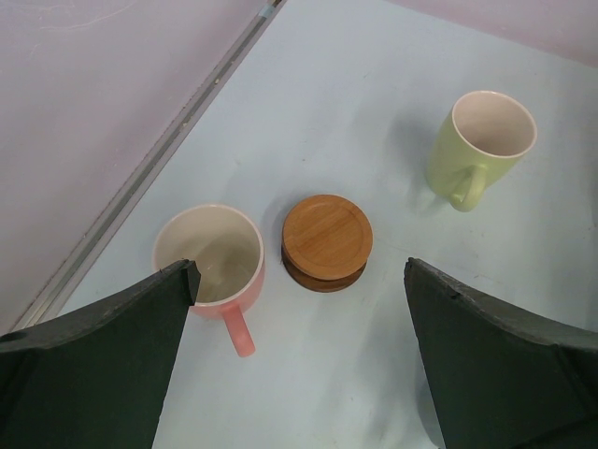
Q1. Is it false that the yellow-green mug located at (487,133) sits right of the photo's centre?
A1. No.

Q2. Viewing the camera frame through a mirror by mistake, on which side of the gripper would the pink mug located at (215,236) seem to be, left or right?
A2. Right.

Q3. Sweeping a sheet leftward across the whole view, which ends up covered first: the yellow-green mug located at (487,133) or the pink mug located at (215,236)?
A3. The yellow-green mug.

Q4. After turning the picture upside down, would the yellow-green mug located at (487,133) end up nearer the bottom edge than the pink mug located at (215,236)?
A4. Yes.

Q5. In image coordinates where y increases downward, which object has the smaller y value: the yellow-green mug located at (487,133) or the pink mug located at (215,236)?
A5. The yellow-green mug.

